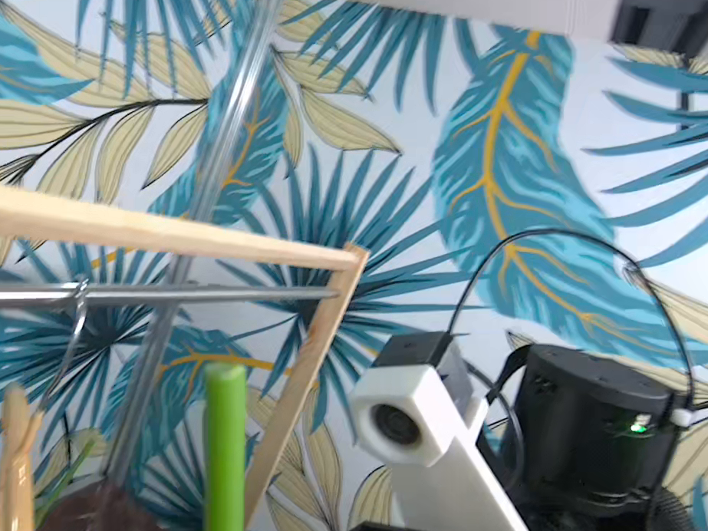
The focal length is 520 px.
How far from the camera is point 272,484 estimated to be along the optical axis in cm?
89.7

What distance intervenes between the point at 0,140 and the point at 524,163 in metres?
0.689

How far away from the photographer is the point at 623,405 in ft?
0.896

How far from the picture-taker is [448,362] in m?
0.228

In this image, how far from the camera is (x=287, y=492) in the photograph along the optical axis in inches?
35.06

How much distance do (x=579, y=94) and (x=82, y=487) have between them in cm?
100.1

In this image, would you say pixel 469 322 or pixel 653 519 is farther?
pixel 469 322

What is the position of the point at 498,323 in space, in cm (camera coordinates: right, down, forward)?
(18.6, 7.5, 79.8)

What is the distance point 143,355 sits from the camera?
3.153 ft

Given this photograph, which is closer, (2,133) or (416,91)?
(2,133)

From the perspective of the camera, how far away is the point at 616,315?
2.493 ft

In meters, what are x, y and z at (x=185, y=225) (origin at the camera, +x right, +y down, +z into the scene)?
(-0.087, -0.019, 0.250)

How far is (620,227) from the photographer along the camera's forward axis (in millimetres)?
758

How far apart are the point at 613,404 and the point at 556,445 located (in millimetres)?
31

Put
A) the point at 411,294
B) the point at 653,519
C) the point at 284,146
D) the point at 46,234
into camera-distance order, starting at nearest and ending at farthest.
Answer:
the point at 46,234 < the point at 653,519 < the point at 411,294 < the point at 284,146

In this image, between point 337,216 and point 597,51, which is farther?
point 337,216

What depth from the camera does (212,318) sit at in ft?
3.089

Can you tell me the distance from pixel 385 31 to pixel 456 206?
28.7 centimetres

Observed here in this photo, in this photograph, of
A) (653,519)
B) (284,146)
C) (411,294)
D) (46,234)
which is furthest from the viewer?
(284,146)

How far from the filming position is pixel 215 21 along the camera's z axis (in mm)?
823

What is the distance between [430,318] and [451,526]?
590 mm

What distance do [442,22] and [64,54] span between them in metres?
0.547

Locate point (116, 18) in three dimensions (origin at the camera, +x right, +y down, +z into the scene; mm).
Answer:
(-321, -316, 640)
